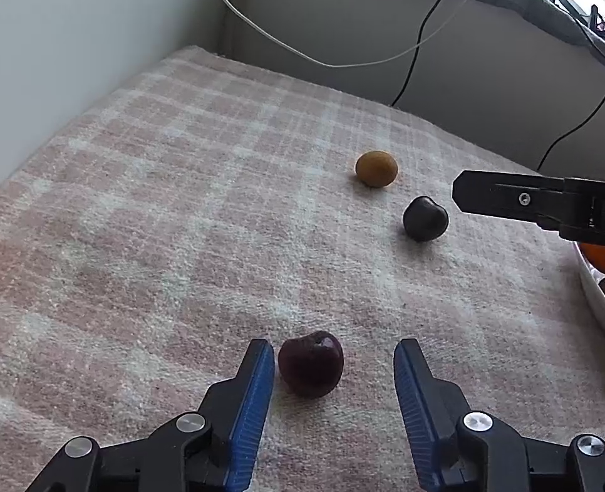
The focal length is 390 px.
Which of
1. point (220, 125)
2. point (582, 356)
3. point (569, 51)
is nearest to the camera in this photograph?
point (582, 356)

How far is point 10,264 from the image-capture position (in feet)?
0.451

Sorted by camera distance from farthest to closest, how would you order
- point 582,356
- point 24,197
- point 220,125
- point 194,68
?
1. point 194,68
2. point 220,125
3. point 582,356
4. point 24,197

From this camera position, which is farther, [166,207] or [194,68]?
[194,68]

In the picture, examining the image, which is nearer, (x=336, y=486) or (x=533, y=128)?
(x=336, y=486)

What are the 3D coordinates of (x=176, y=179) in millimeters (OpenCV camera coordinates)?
(-71, -37, 206)

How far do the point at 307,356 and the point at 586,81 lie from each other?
54.2 centimetres

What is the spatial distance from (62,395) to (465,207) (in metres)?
0.176

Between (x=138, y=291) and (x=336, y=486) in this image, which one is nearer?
(x=336, y=486)

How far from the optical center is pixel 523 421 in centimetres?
14.6

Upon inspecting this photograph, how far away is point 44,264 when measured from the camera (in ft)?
0.471

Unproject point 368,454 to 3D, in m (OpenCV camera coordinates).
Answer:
(0.023, 0.076, 0.125)

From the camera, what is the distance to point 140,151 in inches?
8.47

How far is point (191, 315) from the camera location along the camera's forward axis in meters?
0.149

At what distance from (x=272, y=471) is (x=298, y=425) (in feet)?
0.067

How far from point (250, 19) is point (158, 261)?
16.40 inches

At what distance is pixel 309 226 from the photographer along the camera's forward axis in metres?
0.204

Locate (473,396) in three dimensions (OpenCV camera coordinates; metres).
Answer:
(0.076, 0.068, 0.152)

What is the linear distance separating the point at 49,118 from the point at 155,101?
85 mm

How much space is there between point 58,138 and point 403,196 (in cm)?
23.5

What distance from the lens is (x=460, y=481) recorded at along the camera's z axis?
2.30 inches

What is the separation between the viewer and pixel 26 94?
16.4 cm

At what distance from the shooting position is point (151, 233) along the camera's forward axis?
173mm
